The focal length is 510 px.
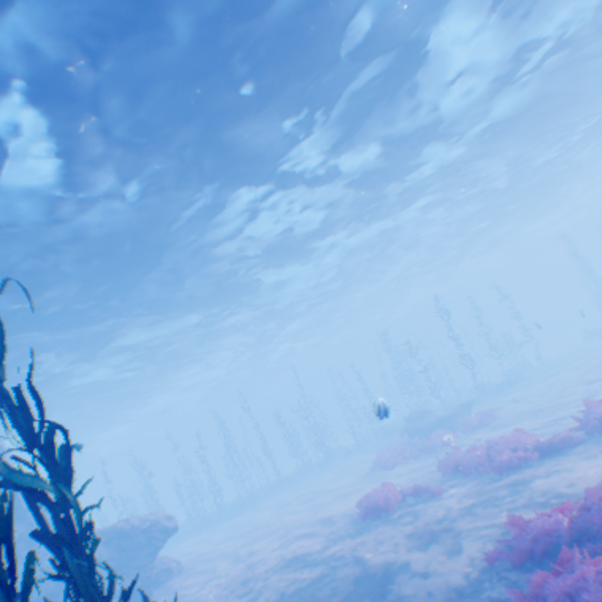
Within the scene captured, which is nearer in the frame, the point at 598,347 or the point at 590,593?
the point at 590,593

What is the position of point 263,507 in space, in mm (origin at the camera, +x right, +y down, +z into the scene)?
(-2299, 12566, 29061)

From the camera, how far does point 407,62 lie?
60.2ft

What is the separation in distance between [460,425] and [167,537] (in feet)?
80.8

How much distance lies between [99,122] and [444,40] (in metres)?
11.5

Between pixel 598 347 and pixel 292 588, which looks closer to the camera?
pixel 292 588

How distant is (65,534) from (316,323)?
161 feet

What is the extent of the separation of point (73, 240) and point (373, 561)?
47.2ft

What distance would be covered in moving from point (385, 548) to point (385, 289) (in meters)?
43.1

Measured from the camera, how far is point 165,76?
13462 millimetres

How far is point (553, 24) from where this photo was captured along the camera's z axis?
2087 cm

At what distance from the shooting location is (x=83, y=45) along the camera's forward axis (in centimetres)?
1146

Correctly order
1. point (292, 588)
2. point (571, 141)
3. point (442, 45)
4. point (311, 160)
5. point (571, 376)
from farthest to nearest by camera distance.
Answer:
1. point (571, 141)
2. point (571, 376)
3. point (311, 160)
4. point (442, 45)
5. point (292, 588)

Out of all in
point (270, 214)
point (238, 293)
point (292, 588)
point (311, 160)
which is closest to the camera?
point (292, 588)

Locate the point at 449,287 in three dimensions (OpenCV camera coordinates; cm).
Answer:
(2025, -123, 7398)

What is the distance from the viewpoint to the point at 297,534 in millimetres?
17047

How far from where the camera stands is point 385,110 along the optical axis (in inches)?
806

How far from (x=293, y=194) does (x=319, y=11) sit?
9.34 metres

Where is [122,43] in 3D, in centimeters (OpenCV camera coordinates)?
(-407, -566, 1196)

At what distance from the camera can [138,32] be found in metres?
11.9

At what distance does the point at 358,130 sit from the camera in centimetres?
2087

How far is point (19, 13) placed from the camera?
400 inches
